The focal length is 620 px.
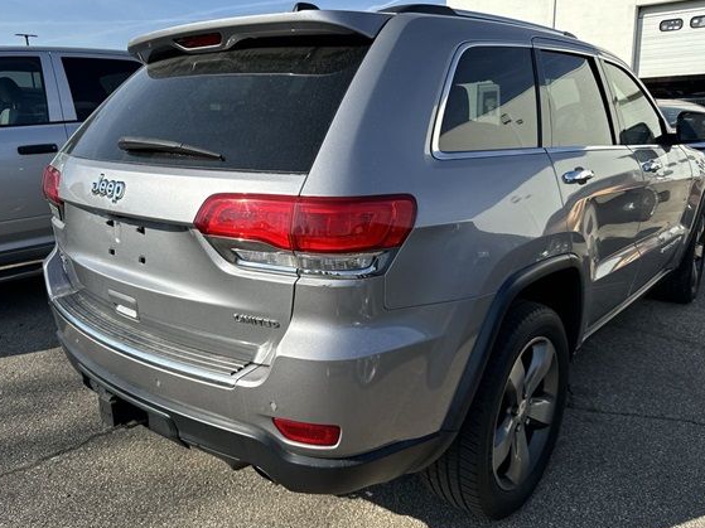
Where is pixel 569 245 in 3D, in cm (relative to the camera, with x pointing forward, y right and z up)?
(250, 88, 8)

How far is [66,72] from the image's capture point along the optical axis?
480 cm

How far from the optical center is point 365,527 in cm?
237

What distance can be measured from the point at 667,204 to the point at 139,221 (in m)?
3.18

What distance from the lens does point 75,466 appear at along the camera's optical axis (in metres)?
2.73

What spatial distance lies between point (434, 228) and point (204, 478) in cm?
158

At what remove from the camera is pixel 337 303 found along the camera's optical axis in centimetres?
166

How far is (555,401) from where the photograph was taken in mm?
2606

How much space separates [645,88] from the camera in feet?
12.7

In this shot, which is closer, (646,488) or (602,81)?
(646,488)

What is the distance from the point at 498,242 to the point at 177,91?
1278 millimetres

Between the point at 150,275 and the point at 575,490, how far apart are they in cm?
191

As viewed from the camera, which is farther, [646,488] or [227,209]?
[646,488]

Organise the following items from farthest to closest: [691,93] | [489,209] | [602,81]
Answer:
[691,93] > [602,81] > [489,209]

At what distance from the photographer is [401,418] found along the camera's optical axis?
183cm

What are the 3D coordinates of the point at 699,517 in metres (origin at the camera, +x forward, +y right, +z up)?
(2.44, 1.36, -0.99)

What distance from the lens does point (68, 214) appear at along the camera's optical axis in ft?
8.02

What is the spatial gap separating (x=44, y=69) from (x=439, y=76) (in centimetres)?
387

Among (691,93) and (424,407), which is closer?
(424,407)

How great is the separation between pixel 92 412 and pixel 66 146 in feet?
4.49

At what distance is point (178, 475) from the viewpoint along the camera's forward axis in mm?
2664

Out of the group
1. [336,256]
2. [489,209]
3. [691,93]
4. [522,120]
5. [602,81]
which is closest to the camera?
[336,256]

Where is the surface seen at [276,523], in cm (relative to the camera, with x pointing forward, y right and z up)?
(238, -29, -99)
